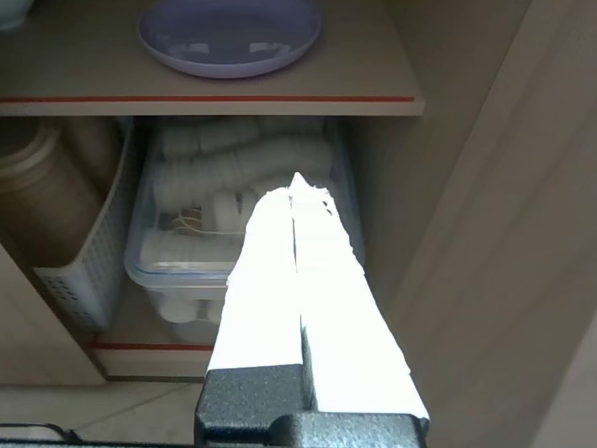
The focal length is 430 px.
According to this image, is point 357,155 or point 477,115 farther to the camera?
point 357,155

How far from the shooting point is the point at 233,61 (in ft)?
1.465

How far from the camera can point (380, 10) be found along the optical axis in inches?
21.08

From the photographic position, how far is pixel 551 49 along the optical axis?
0.239 m

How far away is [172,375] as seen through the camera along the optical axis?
0.665 meters

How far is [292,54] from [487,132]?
0.695ft

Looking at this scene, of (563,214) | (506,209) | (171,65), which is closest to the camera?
(563,214)

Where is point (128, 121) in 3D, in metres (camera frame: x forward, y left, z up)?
(0.710, 0.298, 0.179)

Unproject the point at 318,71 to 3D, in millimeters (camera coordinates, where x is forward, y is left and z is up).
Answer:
(441, -20, 158)

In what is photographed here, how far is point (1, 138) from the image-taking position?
1.519 ft

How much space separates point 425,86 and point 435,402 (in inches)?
11.79

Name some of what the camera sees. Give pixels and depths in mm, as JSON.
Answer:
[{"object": "red-edged shelf", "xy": [161, 99], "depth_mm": 398}]

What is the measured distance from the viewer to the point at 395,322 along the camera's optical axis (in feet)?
1.649

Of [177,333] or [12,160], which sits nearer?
[12,160]

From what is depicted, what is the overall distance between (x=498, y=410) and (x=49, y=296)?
0.456 m

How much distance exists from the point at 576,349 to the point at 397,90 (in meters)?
0.276

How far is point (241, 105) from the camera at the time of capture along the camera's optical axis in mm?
404

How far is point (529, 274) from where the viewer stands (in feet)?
0.891
